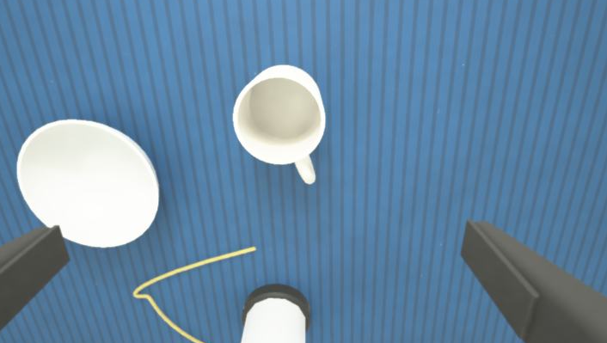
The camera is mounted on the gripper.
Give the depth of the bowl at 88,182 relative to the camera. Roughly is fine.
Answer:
The camera sees the bowl at 88,182 at a depth of 16 inches.
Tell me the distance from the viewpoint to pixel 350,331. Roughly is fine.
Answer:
The distance from the camera to pixel 350,331 is 20 inches.
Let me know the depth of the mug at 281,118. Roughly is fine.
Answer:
Measured from the camera, the mug at 281,118 is 15 inches away.
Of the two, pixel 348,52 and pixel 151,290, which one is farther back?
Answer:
Between pixel 348,52 and pixel 151,290, the more distant from the lens is pixel 151,290.
